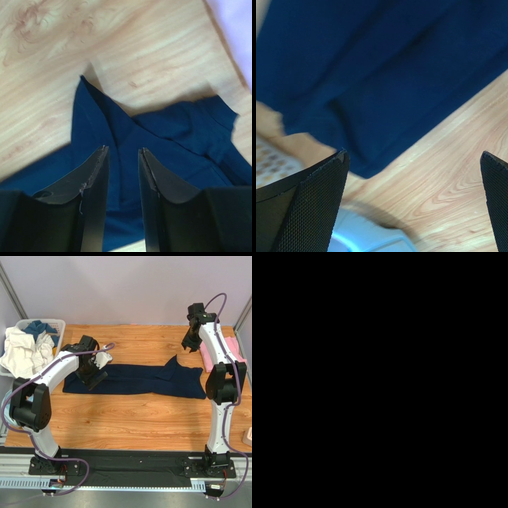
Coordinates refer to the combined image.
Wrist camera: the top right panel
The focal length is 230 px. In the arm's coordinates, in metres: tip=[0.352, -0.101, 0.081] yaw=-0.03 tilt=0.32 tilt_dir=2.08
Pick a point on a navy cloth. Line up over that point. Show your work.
Navy cloth: pixel (398, 63)
Where the gripper would land: (428, 102)
Gap right in the picture ≈ -0.028 m
Gap up in the picture ≈ 0.036 m
Picture right, in the arm's axes = (cos(yaw), sin(yaw)) = (cos(-0.03), sin(-0.03)) = (1.000, -0.030)
Picture up, in the arm's axes = (-sin(yaw), cos(yaw)) = (0.030, 1.000)
Move = gap right * picture right + gap up * picture up = -0.028 * (1.000, -0.030) + 0.036 * (0.030, 1.000) = (-0.027, 0.037) m
Target = tip + move = (0.352, -0.101) + (-0.027, 0.037) = (0.325, -0.064) m
Length of the move = sqrt((-0.027)^2 + 0.037^2) = 0.046 m
Lined up already (within 0.02 m)? 0.046 >= 0.02, so no
